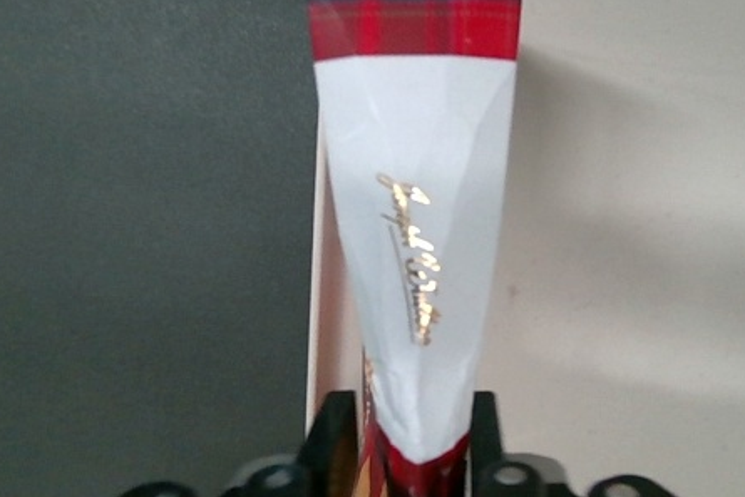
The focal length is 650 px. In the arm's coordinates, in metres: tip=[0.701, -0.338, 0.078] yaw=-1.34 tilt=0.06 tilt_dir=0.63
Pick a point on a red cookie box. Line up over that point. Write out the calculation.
Red cookie box: pixel (414, 221)
Going straight down, the gripper lands at: (404, 420)
Gap right in the picture ≈ 0.007 m
Gap up in the picture ≈ 0.055 m
Picture right, in the arm's axes = (cos(yaw), sin(yaw)) = (cos(-1.34), sin(-1.34)) = (0.229, -0.973)
Picture up, in the arm's axes = (-sin(yaw), cos(yaw)) = (0.973, 0.229)
Move = gap right × picture right + gap up × picture up = 0.007 × (0.229, -0.973) + 0.055 × (0.973, 0.229) = (0.055, 0.006) m
Goal = tip + move = (0.701, -0.338) + (0.055, 0.006) = (0.756, -0.332) m
Distance to move = √(0.055² + 0.006²) = 0.055 m
Already lined up (within 0.02 m)? 0.055 ≥ 0.02, so no
